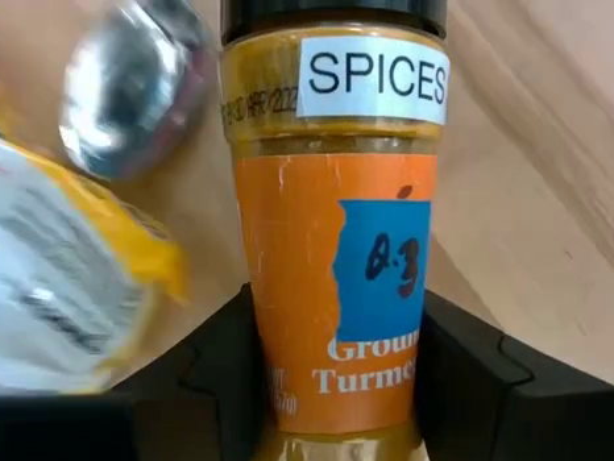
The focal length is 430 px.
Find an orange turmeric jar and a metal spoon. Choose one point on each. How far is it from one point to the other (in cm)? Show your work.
Orange turmeric jar: pixel (332, 262), depth ≈ 7.1 cm
Metal spoon: pixel (129, 84), depth ≈ 11.4 cm
Gap in the image plane ≈ 6.7 cm
Depth gap = 11.4 - 7.1 = 4.3 cm
Straight-line distance = √(gap in the image plane² + depth gap²) = √(6.7² + 4.3²) = 8.0 cm
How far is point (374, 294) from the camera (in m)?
0.073
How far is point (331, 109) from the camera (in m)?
0.066
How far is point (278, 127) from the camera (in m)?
0.069
